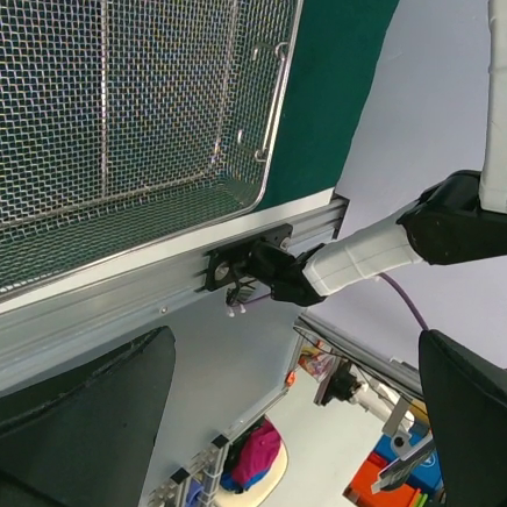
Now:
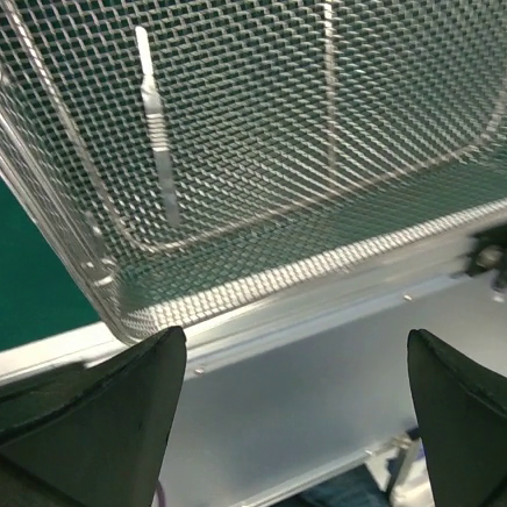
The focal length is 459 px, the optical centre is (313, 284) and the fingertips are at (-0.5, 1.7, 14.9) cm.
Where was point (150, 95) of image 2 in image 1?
out of view
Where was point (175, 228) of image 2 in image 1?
out of view
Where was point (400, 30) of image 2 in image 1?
[153, 65]
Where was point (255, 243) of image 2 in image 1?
[34, 241]
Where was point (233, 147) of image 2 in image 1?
[25, 142]
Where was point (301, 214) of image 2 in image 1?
[79, 216]
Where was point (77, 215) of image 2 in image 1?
out of view
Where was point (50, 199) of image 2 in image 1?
out of view
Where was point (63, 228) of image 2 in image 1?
out of view
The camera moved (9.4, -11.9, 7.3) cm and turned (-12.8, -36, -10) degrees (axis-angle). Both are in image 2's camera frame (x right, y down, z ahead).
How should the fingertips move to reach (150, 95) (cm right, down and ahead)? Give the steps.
In image 1: out of view, so can't triangulate
Depth by eye ~ 24.9 cm
Right of the camera ~ -9.0 cm
Down from the camera ~ -10.3 cm
From the fingertips = (right, down, depth) - fingertips = (-9.0, -10.3, 24.9) - (-0.5, 1.7, 14.9) = (-8.5, -12.0, 10.0) cm
Is that point where the fingertips would close? no
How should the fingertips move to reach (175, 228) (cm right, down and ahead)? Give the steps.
In image 1: out of view, so can't triangulate
Depth by eye ~ 32.0 cm
Right of the camera = (x - centre x) * depth / focal length = (175 - 313) * 32.0 / 459 = -9.6 cm
Down from the camera = (y - centre y) * depth / focal length = (228 - 284) * 32.0 / 459 = -3.9 cm
From the fingertips = (right, down, depth) - fingertips = (-9.6, -3.9, 32.0) - (-0.5, 1.7, 14.9) = (-9.1, -5.6, 17.1) cm
Is that point where the fingertips would close? no
